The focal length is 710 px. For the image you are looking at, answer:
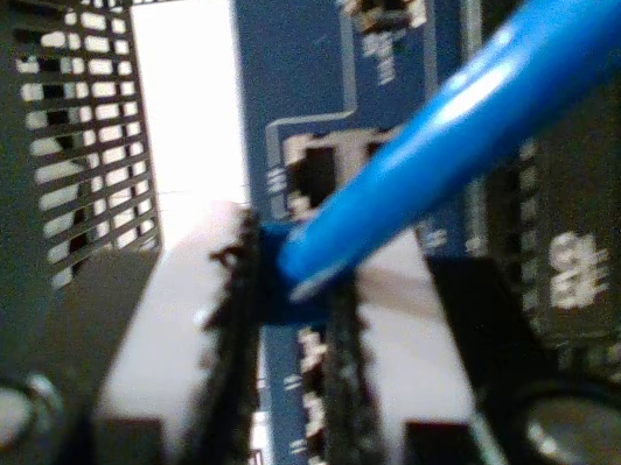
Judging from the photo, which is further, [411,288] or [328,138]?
[328,138]

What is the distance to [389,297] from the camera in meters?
0.081

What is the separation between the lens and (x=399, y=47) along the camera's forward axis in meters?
0.140

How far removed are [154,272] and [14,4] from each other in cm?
34.6

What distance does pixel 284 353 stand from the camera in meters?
0.155

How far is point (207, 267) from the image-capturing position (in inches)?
3.40

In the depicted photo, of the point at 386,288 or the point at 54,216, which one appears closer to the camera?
the point at 386,288

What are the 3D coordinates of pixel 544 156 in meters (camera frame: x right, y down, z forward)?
(0.044, -0.014, 0.133)

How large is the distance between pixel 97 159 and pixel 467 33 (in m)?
0.374

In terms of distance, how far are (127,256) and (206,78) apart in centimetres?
65.6

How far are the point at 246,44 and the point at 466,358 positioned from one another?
3.57 inches

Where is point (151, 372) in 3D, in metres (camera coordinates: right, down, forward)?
(-0.015, 0.013, 0.068)

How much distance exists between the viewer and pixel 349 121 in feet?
0.475

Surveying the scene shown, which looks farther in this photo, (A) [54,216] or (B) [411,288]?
(A) [54,216]

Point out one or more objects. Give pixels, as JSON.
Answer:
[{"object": "blue cable", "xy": [481, 101]}]

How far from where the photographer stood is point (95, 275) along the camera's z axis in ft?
0.279

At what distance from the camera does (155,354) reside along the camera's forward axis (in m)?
0.070

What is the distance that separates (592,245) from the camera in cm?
13.6
